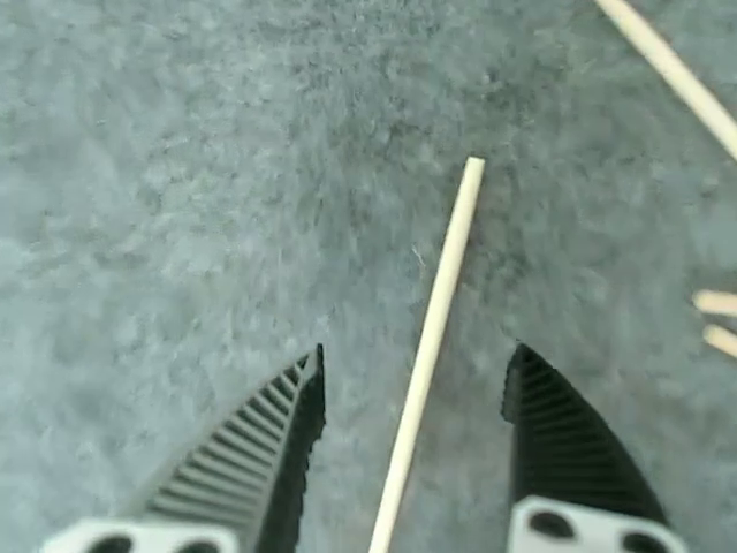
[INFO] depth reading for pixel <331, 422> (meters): 0.162
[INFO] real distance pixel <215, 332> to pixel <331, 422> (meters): 0.045
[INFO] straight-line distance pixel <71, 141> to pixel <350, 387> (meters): 0.107
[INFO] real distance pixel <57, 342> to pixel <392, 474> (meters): 0.109
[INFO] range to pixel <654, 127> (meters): 0.147
